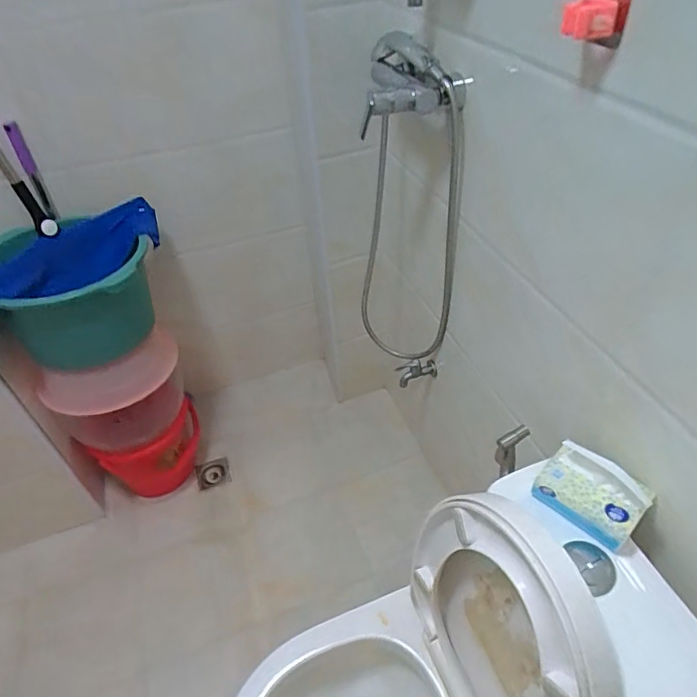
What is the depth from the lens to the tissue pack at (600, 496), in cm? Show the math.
Opposite edges: (546, 461), (637, 524)
Real span across the view ≈ 15.6 cm
Span in pixels = sqrt((637 - 546)^2 + (524 - 461)^2) = 111 px
Focal length ≈ 510 px
Distance = focal length * real span / span in pixels = 510 * 15.6 / 111 = 71.7 cm
